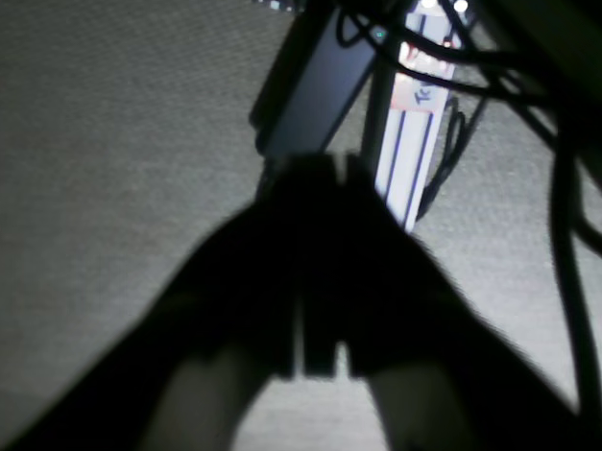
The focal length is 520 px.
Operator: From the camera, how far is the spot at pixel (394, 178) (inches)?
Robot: 25.7
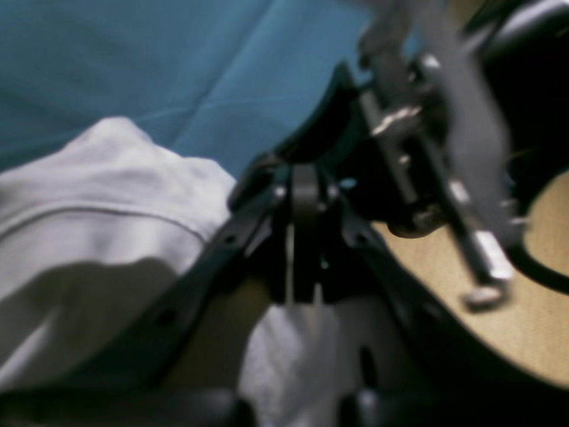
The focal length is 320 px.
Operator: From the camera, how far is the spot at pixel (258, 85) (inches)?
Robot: 11.8
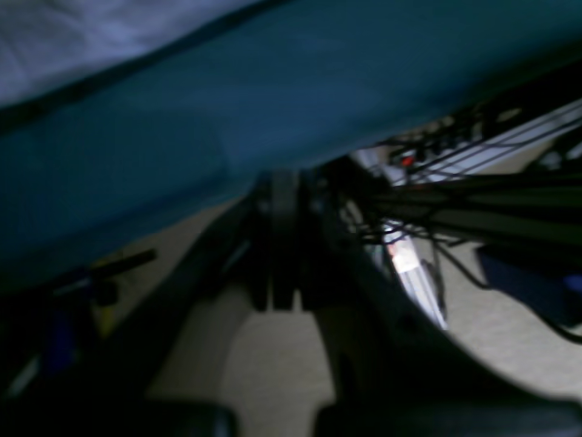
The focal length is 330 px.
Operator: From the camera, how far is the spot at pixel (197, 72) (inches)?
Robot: 6.7
